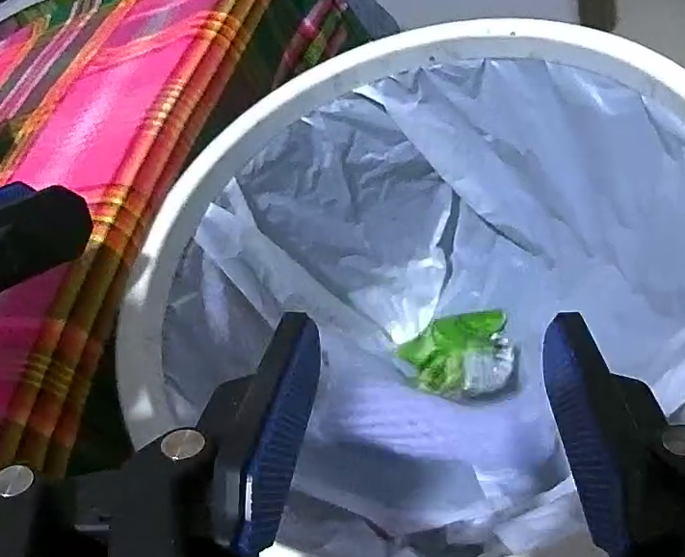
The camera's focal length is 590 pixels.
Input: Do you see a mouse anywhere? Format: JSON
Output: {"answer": false}
